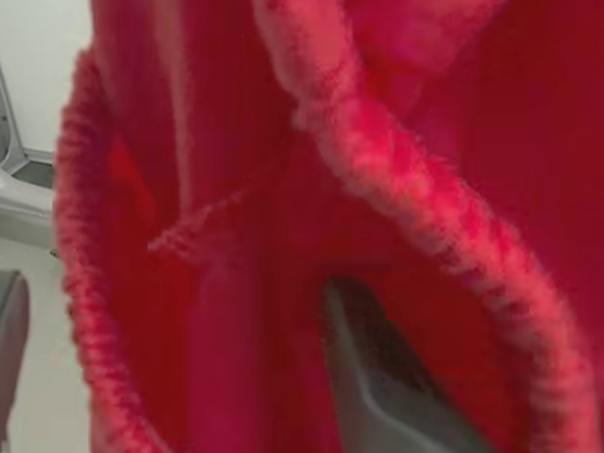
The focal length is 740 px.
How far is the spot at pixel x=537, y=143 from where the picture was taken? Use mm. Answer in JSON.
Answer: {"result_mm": 101}
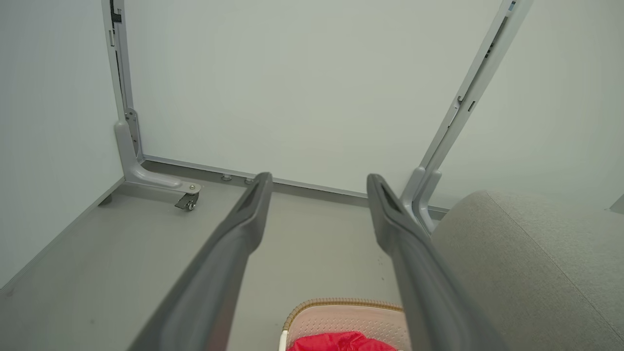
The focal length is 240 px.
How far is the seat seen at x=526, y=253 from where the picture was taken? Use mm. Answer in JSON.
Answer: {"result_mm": 451}
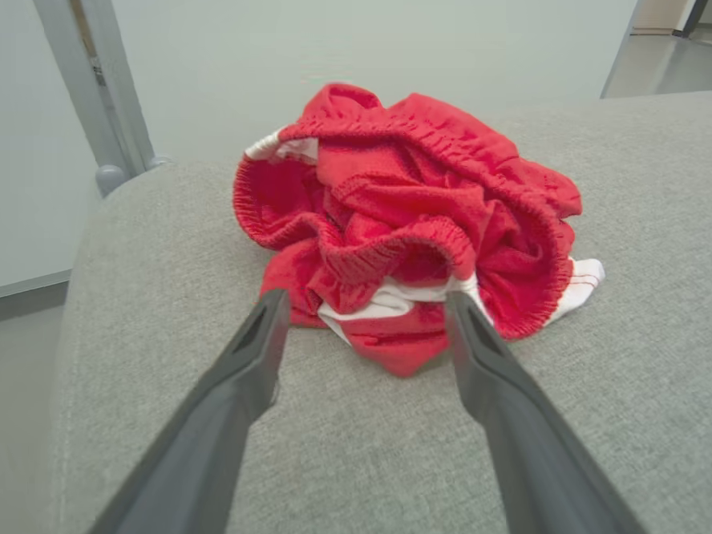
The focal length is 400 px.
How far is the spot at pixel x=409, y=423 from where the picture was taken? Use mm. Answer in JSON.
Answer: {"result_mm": 153}
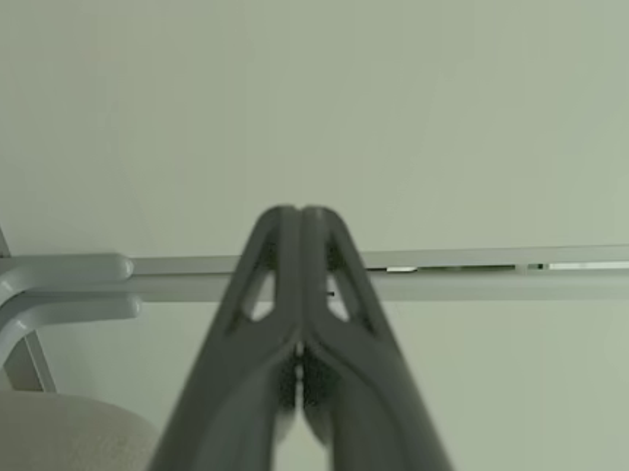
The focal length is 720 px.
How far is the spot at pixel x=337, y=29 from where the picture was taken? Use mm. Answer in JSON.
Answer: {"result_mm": 725}
